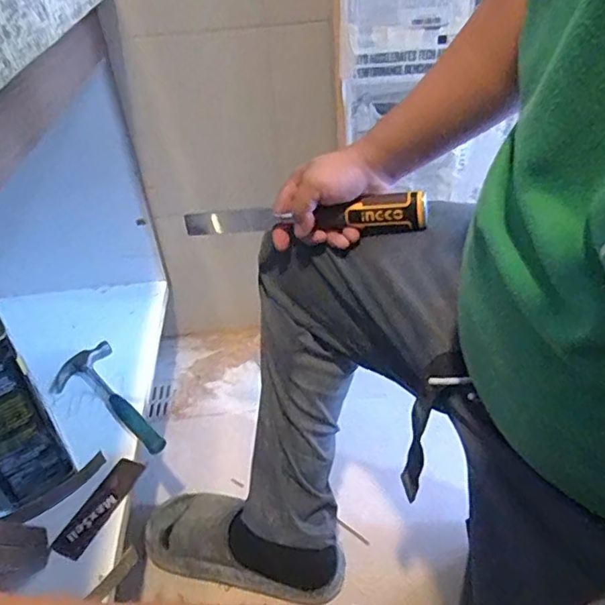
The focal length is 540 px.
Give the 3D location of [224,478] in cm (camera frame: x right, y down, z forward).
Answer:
(-13.0, 29.4, 89.4)

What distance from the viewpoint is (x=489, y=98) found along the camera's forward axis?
0.49 meters

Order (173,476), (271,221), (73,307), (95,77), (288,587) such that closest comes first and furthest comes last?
(271,221) → (288,587) → (95,77) → (173,476) → (73,307)

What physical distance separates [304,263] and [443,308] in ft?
0.58

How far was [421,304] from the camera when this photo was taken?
0.51 m

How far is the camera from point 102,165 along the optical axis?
2.957 ft

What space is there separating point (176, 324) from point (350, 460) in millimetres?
477

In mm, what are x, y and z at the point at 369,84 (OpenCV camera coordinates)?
(92, -302, 741)

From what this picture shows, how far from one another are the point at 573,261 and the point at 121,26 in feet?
2.55

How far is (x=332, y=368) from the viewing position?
65.5cm

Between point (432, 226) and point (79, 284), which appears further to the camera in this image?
point (79, 284)

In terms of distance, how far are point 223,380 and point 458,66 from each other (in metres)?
0.74

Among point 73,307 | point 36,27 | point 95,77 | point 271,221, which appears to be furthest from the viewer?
point 73,307

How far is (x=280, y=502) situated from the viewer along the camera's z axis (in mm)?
687

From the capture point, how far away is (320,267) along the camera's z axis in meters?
0.59

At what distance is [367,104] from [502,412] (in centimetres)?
55.0

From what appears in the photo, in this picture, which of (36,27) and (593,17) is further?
(36,27)

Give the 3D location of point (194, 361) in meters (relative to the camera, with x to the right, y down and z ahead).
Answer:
(-0.222, 0.121, 1.100)

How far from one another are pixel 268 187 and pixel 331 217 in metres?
0.41

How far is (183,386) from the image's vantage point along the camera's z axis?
3.461 feet

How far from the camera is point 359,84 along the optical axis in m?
0.74

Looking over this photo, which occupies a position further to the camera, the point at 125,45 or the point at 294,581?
the point at 125,45

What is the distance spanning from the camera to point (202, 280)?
1.06 metres
